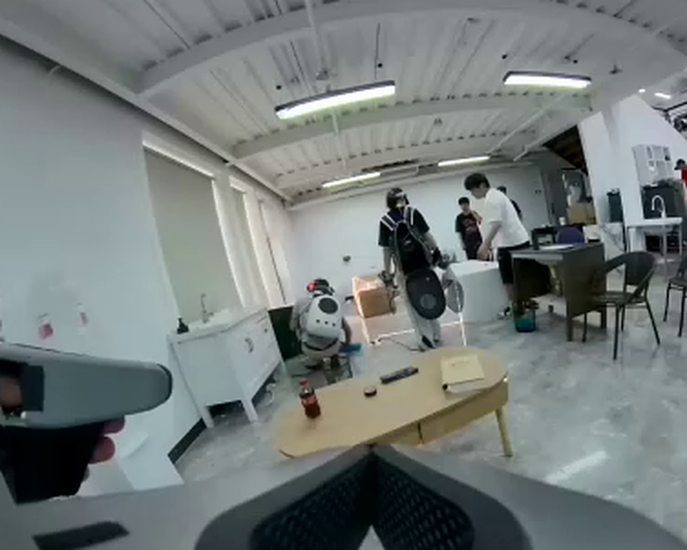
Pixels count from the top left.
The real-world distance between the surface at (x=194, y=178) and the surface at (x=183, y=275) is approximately 1.36 metres.
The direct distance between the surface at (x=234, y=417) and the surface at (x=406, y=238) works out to 2.08 metres.
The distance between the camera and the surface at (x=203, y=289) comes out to 2.85 metres.
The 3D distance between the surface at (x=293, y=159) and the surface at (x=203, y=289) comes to 2.96 metres.
